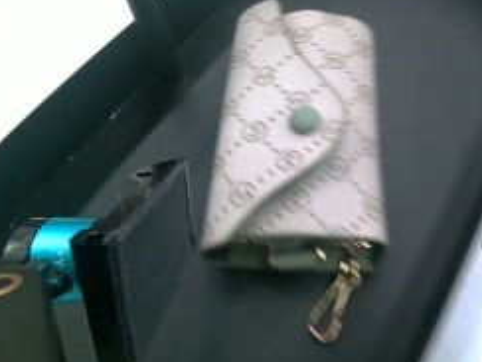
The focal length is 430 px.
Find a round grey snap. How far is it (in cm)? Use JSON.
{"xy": [303, 117], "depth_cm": 14.0}
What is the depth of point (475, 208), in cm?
16.6
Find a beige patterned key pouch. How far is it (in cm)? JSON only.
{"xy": [295, 218], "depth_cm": 13.3}
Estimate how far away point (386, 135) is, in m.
0.185
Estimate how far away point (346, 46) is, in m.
0.168
